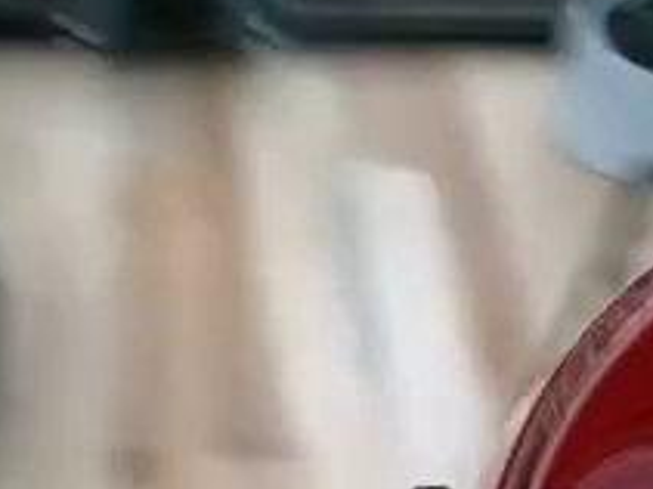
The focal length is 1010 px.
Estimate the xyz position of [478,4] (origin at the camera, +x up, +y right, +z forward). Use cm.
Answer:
(15.2, 9.9, 66.3)

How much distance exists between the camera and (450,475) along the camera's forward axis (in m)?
0.45

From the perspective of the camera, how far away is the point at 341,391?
0.47 metres

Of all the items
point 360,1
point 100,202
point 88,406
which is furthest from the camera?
point 360,1

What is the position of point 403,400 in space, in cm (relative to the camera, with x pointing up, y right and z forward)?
(-7.5, 3.7, 47.0)

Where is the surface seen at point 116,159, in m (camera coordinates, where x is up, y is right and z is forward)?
(0.044, -0.112, 0.559)

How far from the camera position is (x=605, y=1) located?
1.896 feet

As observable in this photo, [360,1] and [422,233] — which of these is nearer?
[422,233]

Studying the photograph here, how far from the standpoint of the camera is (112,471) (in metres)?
0.43

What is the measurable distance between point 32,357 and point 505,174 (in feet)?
0.92

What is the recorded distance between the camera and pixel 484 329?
19.81 inches

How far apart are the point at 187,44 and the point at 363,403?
0.26 meters

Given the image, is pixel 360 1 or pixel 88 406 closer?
pixel 88 406

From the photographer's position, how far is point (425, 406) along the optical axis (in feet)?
1.54

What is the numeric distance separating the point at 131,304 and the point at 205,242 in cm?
5.5

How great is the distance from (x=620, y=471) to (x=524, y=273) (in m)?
0.40

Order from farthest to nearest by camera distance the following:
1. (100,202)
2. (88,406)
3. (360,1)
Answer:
(360,1) → (100,202) → (88,406)

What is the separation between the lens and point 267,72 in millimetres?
618

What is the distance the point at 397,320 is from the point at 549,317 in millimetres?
80

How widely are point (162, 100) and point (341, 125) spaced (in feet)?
0.34

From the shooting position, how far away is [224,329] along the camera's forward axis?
19.24 inches

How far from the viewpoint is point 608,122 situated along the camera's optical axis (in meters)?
0.56
